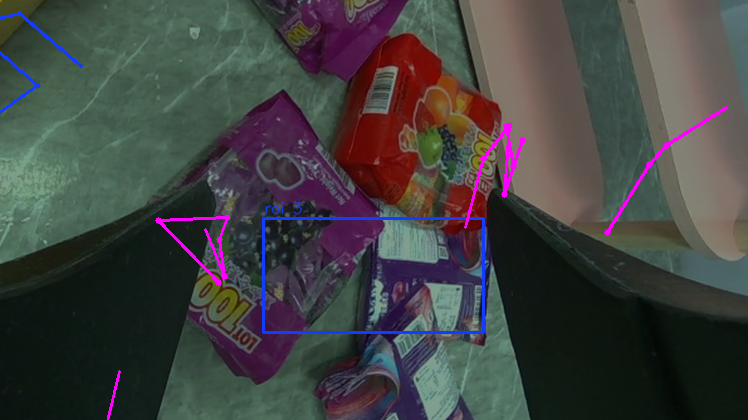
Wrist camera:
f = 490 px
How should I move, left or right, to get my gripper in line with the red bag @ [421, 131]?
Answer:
Right.
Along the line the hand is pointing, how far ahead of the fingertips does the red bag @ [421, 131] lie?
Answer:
7.7 in.
